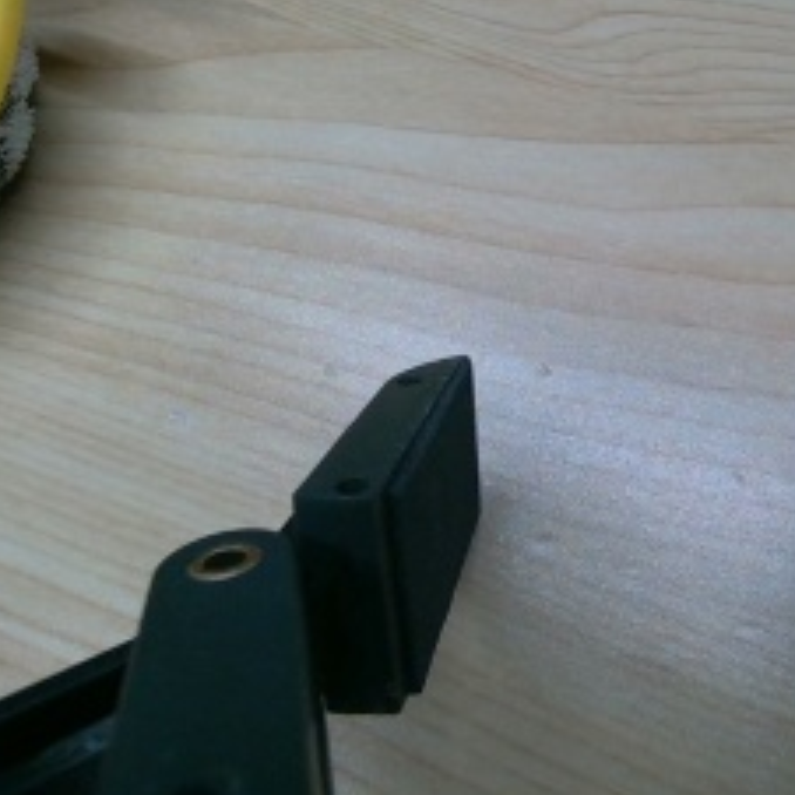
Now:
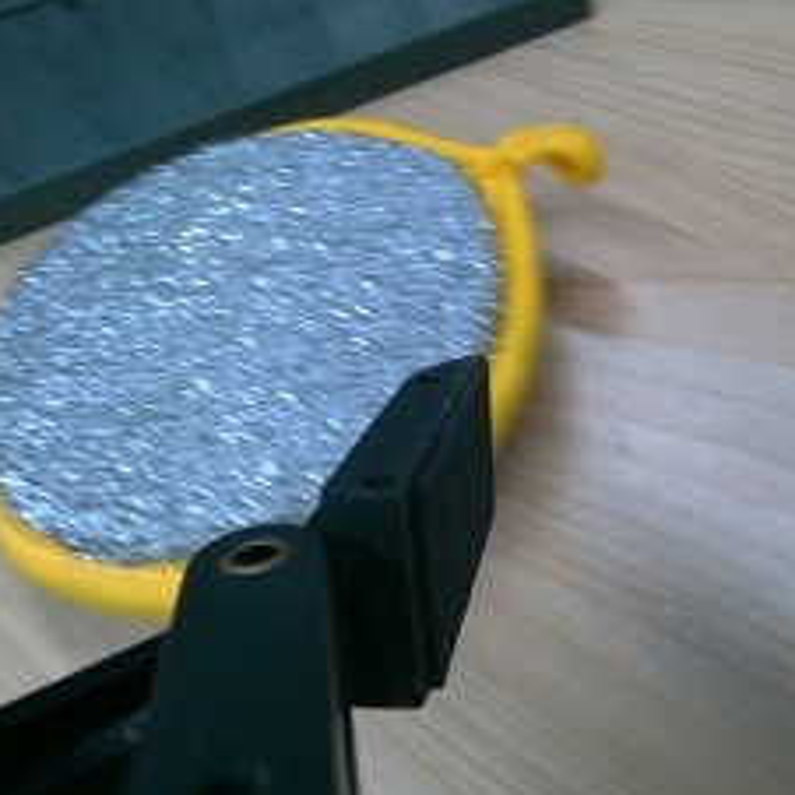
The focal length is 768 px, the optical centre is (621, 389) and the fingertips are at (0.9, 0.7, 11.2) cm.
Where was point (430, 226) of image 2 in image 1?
out of view
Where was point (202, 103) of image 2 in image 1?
out of view
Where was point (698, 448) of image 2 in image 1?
[256, 211]
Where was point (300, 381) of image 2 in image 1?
out of view
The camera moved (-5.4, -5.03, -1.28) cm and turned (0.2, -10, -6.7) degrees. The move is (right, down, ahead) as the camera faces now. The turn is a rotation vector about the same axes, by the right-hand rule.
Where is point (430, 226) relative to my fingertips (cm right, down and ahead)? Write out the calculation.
In image 1: out of view, so can't triangulate
Depth by eye ≈ 15.5 cm
Right of the camera = (x - centre x) * depth / focal length = (430 - 621) * 15.5 / 768 = -3.9 cm
Down from the camera = (y - centre y) * depth / focal length = (226 - 389) * 15.5 / 768 = -3.3 cm
From the fingertips = (right, down, depth) - fingertips = (-3.9, -3.3, 15.5) - (0.9, 0.7, 11.2) = (-4.8, -4.0, 4.3) cm
Would the fingertips close on that exact spot? no
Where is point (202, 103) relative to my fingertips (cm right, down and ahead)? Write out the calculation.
In image 1: out of view, so can't triangulate
Depth by eye ≈ 21.4 cm
Right of the camera ≈ -11.8 cm
Down from the camera ≈ -8.1 cm
From the fingertips = (right, down, depth) - fingertips = (-11.8, -8.1, 21.4) - (0.9, 0.7, 11.2) = (-12.7, -8.8, 10.2) cm
Would the fingertips close on that exact spot? no
